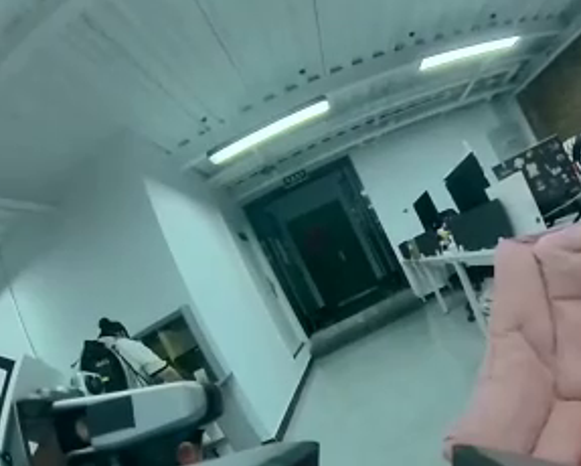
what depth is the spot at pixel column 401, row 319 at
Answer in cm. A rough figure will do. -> 367 centimetres
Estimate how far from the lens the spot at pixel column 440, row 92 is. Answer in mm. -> 3637 millimetres
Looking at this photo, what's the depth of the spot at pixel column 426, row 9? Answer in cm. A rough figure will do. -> 233 centimetres
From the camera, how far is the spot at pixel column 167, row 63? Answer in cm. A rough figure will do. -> 212 centimetres
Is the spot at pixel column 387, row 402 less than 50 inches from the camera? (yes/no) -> No
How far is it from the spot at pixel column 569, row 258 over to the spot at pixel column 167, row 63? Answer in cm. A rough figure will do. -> 254 centimetres
